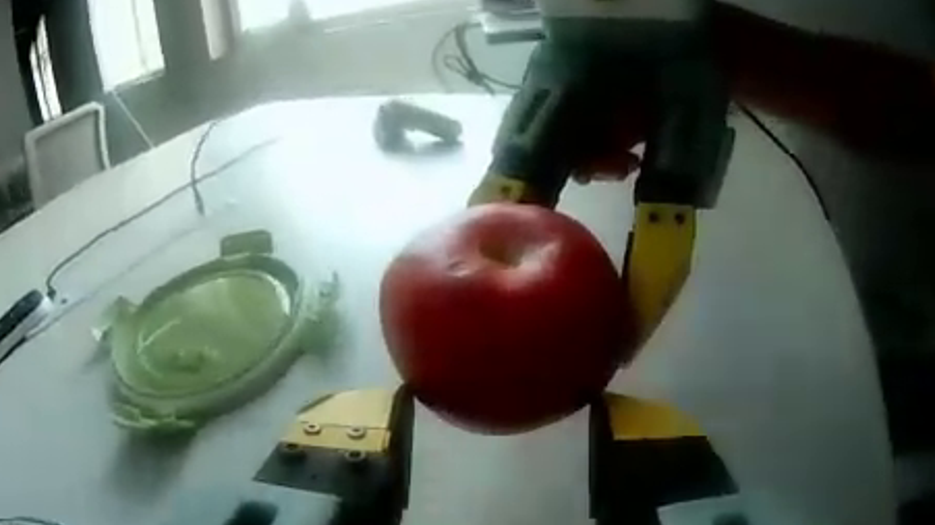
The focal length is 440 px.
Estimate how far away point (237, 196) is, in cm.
45.3
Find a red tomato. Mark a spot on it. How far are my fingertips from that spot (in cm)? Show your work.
Where the fingertips would meet: at (478, 372), depth ~ 12.4 cm
Red tomato: at (504, 312), depth ~ 9.5 cm
Forward = object depth - fingertip depth = 9.5 - 12.4 = -2.9 cm
Right of the fingertips ~ 0.6 cm
Down from the fingertips ~ -2.6 cm
Total distance = sqrt(forward**2 + right**2 + down**2) = sqrt((-2.9)**2 + 0.6**2 + (-2.6)**2) = 3.9 cm
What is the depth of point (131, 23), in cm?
219.6
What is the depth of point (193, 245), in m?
0.354
